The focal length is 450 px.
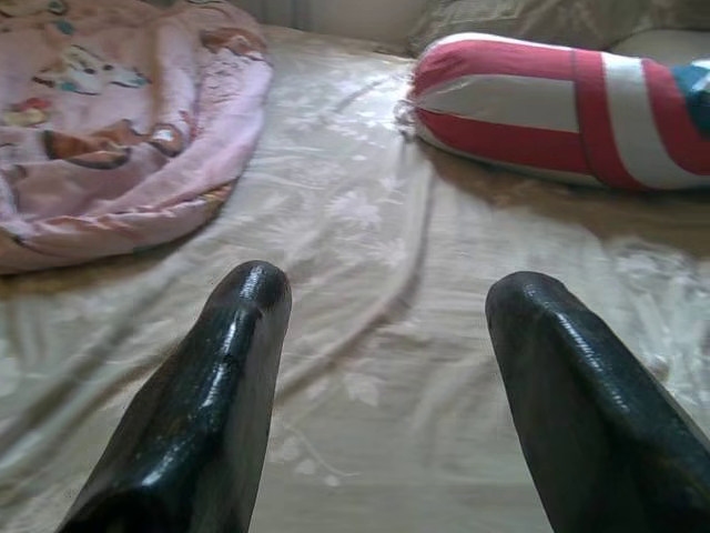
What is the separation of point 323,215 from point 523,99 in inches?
14.13

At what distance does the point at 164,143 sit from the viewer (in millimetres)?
593

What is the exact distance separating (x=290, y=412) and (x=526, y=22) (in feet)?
3.74

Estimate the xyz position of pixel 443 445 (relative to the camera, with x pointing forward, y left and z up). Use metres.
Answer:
(0.368, -0.070, -0.148)

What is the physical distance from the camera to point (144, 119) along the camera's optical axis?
69.2cm

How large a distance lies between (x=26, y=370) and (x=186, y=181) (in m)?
0.27

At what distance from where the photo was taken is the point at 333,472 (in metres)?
0.34

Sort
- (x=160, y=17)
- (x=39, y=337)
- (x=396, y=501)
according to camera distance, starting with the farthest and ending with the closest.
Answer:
(x=160, y=17), (x=39, y=337), (x=396, y=501)

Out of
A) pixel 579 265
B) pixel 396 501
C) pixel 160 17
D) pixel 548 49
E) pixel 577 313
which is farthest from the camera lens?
pixel 160 17

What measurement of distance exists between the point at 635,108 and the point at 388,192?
38.2cm

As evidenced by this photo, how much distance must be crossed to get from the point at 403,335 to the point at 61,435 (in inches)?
11.76

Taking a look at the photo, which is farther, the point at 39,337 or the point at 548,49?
the point at 548,49

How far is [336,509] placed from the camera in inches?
12.60

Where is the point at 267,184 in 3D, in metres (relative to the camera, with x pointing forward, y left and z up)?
(0.638, 0.128, 0.115)

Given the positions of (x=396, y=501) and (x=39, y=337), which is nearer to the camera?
(x=396, y=501)

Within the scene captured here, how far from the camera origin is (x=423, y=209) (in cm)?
64.5

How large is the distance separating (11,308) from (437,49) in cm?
68.7

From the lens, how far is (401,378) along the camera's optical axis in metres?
0.41

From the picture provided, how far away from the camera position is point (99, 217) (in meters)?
0.46

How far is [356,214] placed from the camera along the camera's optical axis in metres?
0.61

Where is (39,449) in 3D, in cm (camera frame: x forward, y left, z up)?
(32.3, 23.2, -13.3)

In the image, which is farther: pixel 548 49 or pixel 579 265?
pixel 548 49

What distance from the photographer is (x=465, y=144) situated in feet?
2.42
